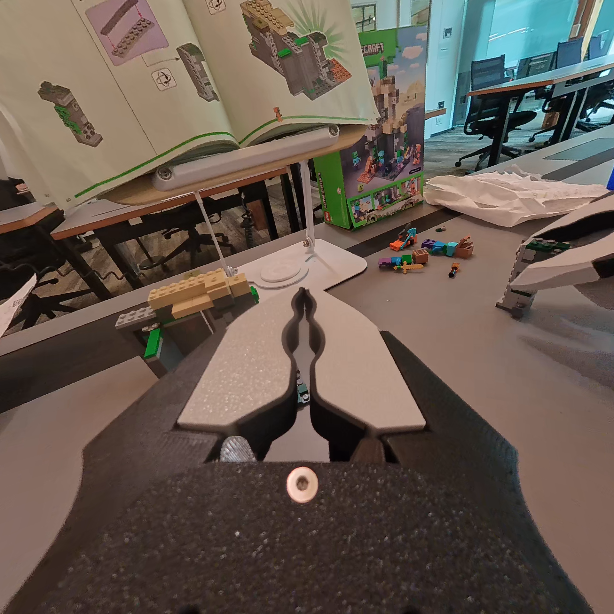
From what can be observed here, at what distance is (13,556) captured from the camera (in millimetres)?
168

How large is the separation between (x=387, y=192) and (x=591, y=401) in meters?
0.42

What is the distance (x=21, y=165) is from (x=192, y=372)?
296mm

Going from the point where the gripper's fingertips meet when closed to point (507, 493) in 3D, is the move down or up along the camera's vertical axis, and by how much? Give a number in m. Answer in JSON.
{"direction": "down", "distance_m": 0.047}

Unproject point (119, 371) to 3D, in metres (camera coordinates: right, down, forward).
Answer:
(-0.213, 0.073, 0.292)

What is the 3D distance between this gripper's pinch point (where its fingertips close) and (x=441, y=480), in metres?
0.10

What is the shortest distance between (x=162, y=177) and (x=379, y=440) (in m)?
0.29

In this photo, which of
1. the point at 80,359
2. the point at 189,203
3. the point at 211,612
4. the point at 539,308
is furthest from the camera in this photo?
the point at 189,203

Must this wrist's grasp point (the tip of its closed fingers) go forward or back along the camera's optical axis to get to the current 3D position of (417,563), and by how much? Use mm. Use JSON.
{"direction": "back", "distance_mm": 104}

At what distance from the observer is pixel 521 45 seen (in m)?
4.50

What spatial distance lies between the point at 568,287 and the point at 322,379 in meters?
0.33

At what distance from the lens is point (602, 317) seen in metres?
0.23

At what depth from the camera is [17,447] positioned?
0.770 ft

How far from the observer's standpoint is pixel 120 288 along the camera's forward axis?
2.18 meters

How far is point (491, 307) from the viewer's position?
0.27m

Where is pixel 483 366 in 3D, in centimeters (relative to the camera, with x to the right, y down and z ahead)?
(14.8, 4.9, 21.6)

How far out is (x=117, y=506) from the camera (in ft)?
0.16

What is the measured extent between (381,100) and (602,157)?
0.61 m

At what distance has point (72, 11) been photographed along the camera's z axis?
8.40 inches

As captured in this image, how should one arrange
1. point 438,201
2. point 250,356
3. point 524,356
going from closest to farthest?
1. point 250,356
2. point 524,356
3. point 438,201

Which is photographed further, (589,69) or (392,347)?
(589,69)

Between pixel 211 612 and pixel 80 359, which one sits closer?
pixel 211 612

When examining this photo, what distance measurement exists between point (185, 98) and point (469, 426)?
31.4cm

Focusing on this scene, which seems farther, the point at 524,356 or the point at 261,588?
the point at 524,356

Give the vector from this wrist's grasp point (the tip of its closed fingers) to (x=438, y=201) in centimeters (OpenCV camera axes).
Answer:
(25.5, -19.5, 35.4)

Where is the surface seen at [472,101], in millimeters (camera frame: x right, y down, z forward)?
(1792, -2228, 2789)

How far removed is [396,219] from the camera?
19.70 inches
